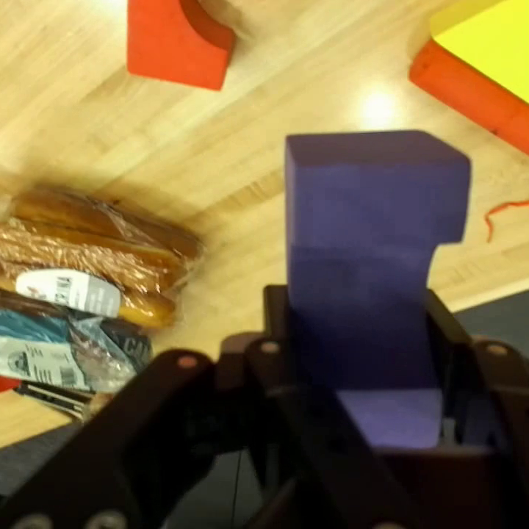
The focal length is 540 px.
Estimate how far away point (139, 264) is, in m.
0.534
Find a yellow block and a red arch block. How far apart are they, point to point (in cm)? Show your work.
Yellow block: at (507, 35), depth ≈ 36.2 cm
Red arch block: at (181, 45), depth ≈ 38.9 cm
Difference in the image plane ≈ 22.3 cm
Depth difference = 38.9 - 36.2 = 2.7 cm
Distance = sqrt(difference in the image plane^2 + depth difference^2) = sqrt(22.3^2 + 2.7^2) = 22.5 cm
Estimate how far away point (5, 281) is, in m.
0.547
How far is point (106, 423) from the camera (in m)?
0.098
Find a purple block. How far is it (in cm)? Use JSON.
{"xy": [376, 182], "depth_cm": 11.9}
